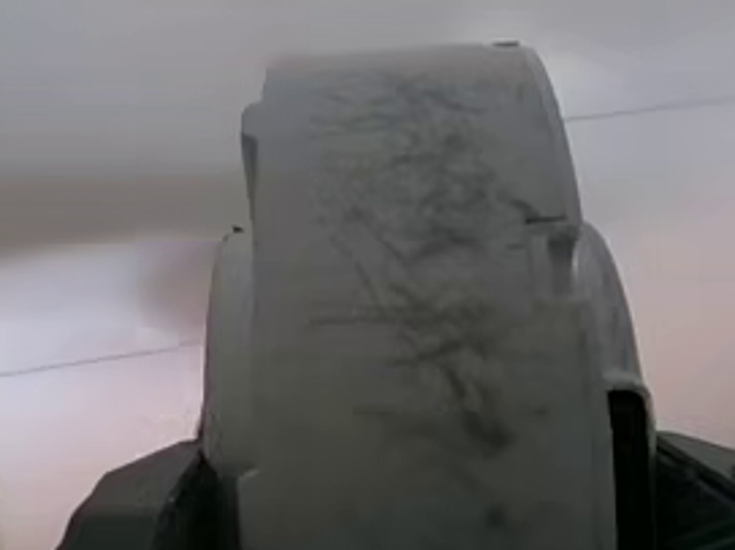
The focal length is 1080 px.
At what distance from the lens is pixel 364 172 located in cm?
10.3

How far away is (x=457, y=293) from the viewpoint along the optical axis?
96mm

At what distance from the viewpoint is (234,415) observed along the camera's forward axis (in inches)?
3.94

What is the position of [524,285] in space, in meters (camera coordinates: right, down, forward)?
(0.014, 0.001, 0.097)

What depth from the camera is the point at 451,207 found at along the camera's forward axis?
0.10 m

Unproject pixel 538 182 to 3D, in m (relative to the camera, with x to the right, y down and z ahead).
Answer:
(0.016, -0.009, 0.103)

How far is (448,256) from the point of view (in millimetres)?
98

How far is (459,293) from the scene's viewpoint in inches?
3.78

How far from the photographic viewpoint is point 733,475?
0.09 m

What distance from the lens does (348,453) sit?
8.9 centimetres

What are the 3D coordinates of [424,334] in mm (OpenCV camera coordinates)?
(5, 5, 94)

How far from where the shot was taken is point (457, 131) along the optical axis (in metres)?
0.11
